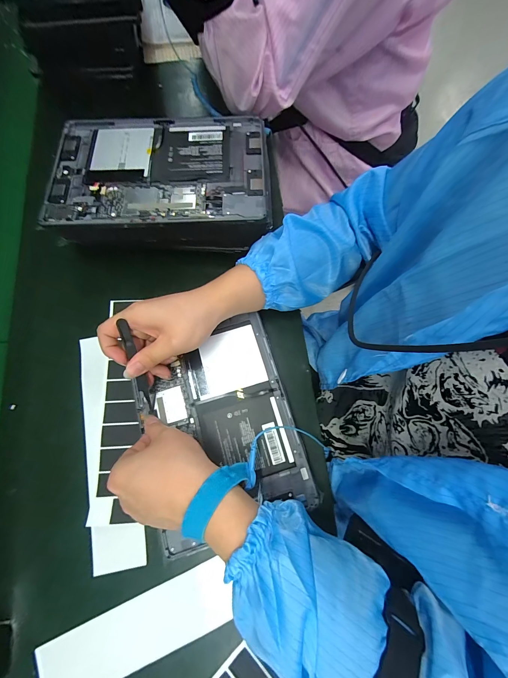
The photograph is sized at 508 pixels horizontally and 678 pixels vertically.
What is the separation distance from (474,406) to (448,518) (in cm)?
7.7

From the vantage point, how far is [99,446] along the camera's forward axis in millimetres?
320

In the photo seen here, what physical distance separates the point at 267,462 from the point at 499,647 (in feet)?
0.64

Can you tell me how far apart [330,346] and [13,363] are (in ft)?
1.35

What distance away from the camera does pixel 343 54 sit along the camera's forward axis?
0.38 m

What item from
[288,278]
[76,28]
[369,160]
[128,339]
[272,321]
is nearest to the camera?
[128,339]

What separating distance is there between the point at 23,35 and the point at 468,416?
72.5cm

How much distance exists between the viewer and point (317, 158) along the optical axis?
0.56m

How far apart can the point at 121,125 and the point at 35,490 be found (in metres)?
0.46

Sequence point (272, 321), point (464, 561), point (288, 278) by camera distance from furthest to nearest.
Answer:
point (272, 321) → point (288, 278) → point (464, 561)

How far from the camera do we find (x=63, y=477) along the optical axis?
0.31 m

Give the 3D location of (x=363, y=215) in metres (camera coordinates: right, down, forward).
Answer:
(0.129, -0.145, 0.317)

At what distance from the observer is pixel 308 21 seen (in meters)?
0.33

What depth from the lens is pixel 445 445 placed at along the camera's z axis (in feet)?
0.70

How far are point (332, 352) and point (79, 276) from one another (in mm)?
355

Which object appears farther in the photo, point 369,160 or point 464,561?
point 369,160

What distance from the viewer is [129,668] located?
26.8cm

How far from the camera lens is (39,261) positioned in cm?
36.2

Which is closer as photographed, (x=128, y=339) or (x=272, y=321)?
(x=128, y=339)

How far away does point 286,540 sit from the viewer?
7.34 inches

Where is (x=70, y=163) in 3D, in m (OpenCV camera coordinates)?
(-0.227, -0.218, 0.333)

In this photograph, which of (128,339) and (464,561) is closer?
(464,561)

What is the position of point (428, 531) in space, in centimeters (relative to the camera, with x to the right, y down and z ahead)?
(11.9, 13.1, 18.2)
